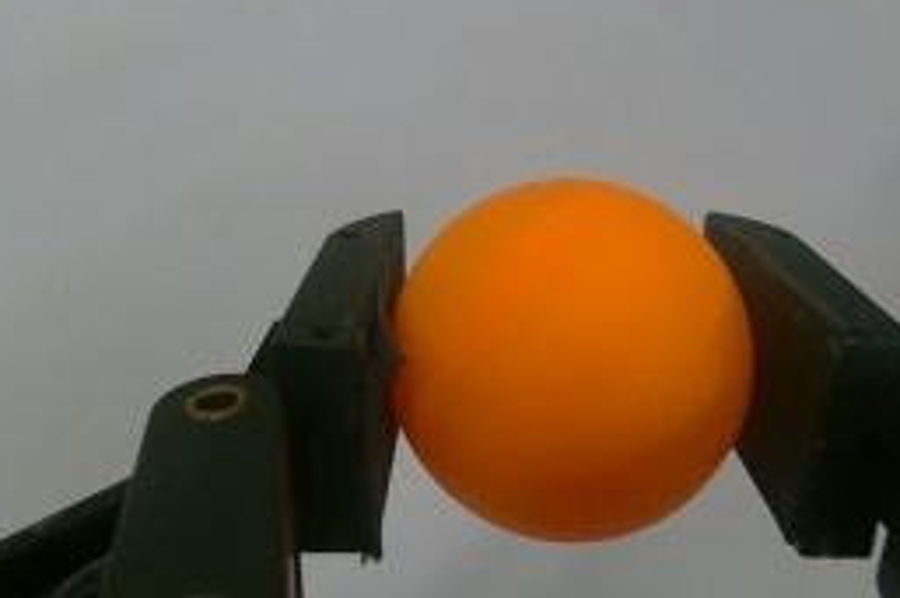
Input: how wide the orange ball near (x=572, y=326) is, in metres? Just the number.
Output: 0.039
